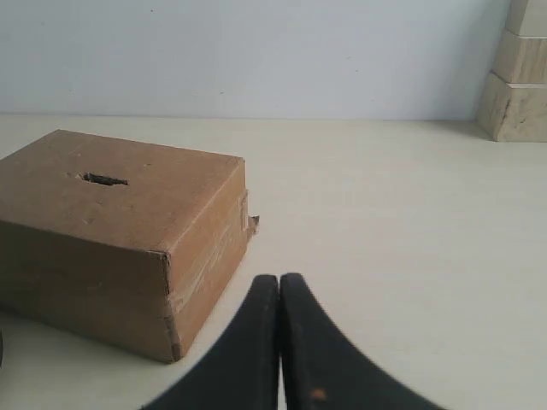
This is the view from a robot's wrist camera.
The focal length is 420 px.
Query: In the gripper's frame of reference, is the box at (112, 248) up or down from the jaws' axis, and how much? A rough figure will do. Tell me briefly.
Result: It's 53 millimeters down.
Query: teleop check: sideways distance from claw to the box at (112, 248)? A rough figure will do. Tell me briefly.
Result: 100 millimeters left or so.
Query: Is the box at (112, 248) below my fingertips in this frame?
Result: No.
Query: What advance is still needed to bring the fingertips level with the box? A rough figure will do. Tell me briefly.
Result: About 135 millimeters, forward only.
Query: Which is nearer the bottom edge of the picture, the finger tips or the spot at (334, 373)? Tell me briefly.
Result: The spot at (334, 373) is nearer the bottom of the picture than the finger tips.
